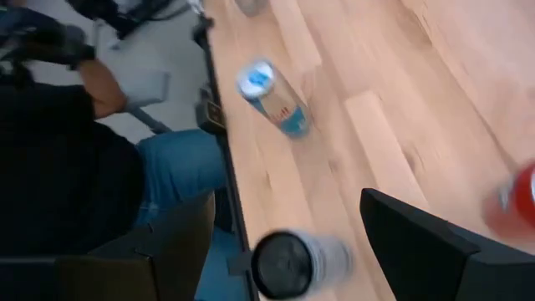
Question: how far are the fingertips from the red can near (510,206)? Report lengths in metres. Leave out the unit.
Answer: 0.30

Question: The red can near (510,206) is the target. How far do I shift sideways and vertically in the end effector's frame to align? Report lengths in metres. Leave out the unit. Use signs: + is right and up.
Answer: (0.24, -0.09)

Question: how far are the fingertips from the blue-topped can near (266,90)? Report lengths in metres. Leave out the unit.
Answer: 0.21

